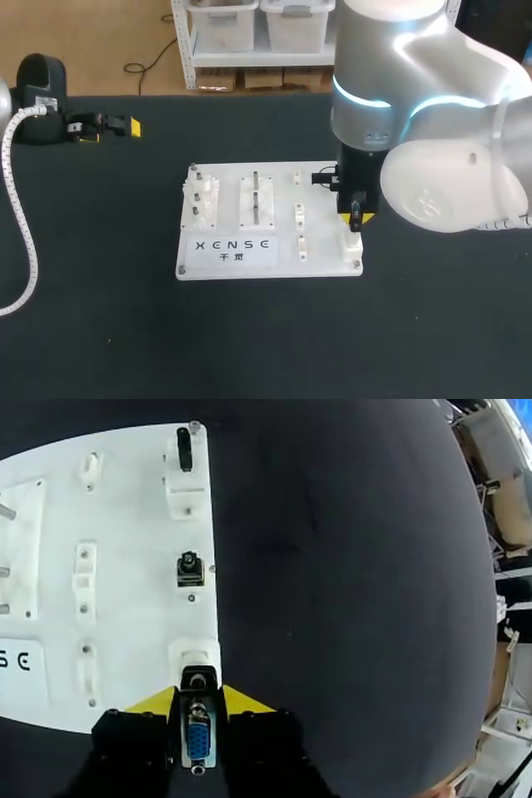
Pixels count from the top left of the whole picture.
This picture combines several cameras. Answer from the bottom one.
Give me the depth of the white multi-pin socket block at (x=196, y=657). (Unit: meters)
0.139m

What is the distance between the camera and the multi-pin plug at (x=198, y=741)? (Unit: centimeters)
10.3cm

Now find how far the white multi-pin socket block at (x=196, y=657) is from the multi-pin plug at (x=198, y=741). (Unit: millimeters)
49mm

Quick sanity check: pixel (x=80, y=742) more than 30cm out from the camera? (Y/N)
N

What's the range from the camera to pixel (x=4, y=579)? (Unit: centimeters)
12.2cm

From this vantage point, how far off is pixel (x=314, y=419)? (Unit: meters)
0.218m

